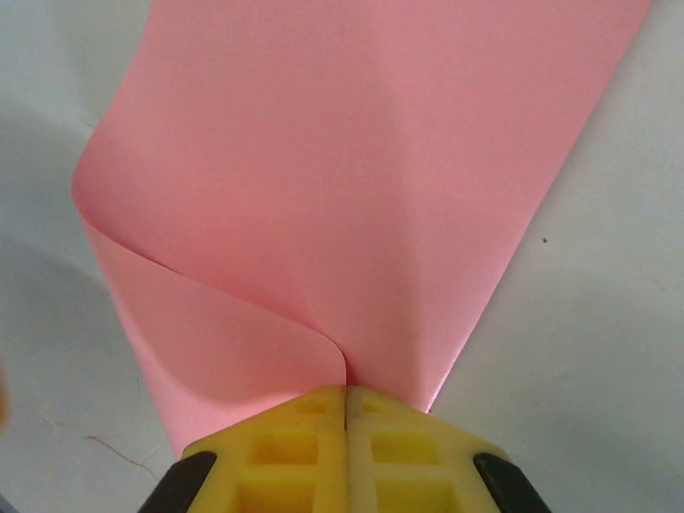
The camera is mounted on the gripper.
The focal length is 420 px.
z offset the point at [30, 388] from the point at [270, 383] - 6 cm
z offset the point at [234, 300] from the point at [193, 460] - 4 cm
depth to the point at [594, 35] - 6 cm
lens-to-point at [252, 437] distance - 7 cm
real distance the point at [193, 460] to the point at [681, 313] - 8 cm
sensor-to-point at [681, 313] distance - 7 cm
